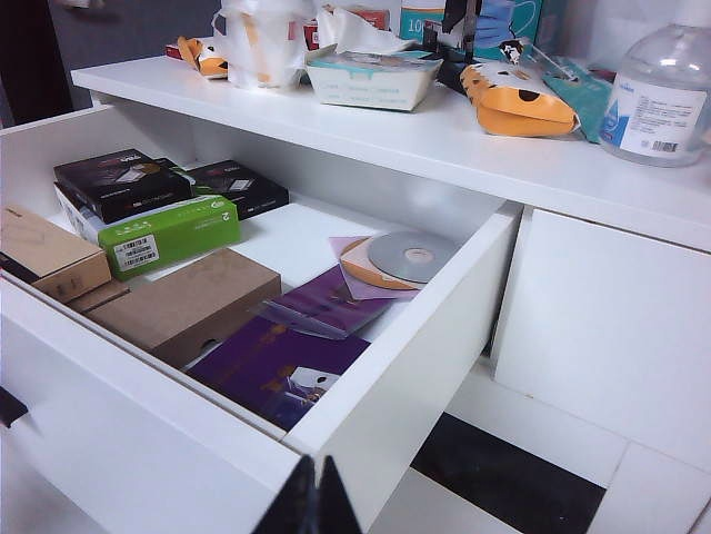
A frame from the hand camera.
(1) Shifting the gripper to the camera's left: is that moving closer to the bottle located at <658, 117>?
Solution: No.
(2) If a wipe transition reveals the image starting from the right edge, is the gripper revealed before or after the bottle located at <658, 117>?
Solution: After.
